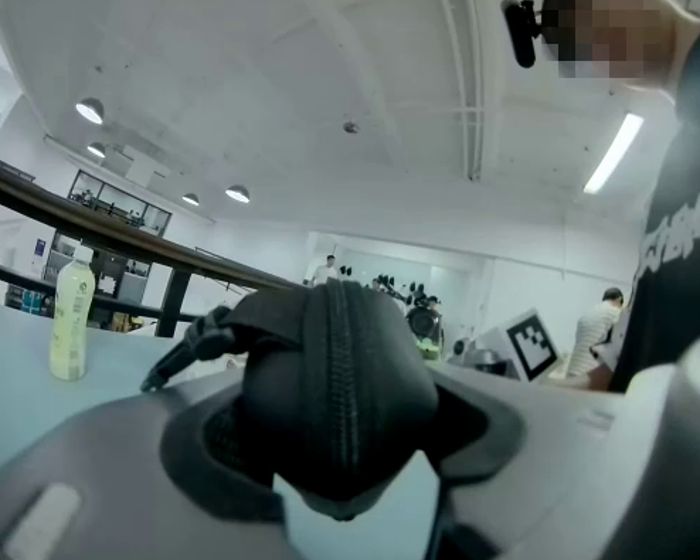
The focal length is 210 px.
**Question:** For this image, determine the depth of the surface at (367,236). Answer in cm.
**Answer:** 379.2 centimetres

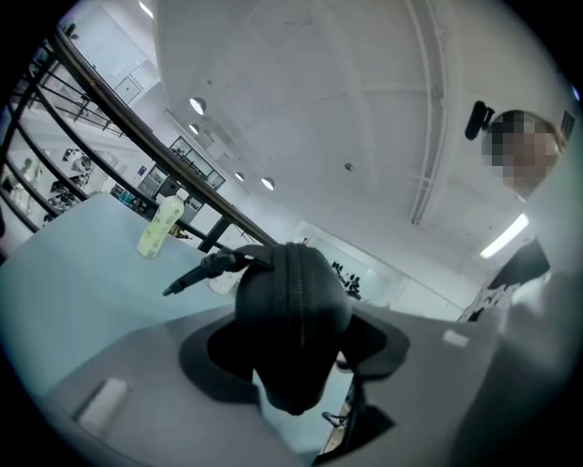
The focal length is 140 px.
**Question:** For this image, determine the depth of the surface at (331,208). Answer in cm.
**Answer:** 419.0 centimetres

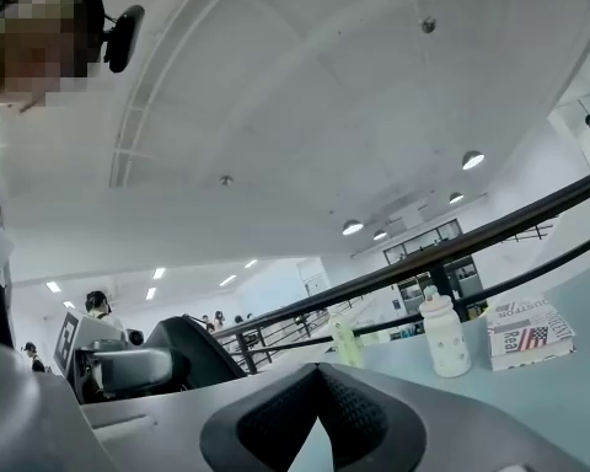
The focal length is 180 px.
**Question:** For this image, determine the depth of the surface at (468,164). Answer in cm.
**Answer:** 273.3 centimetres

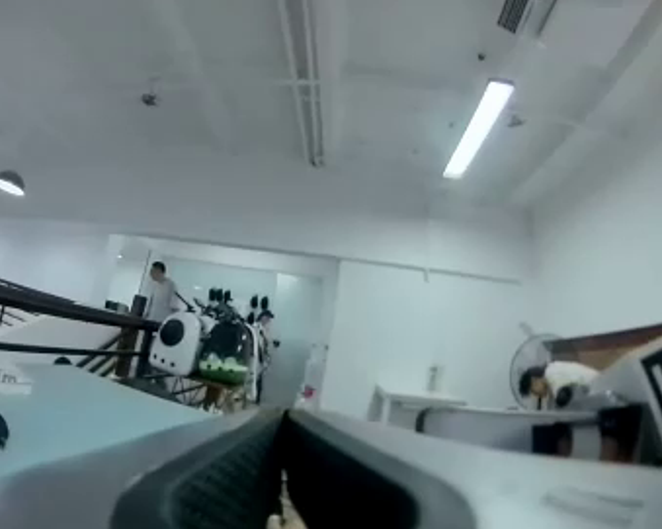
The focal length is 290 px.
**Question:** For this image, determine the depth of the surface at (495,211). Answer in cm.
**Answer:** 399.5 centimetres

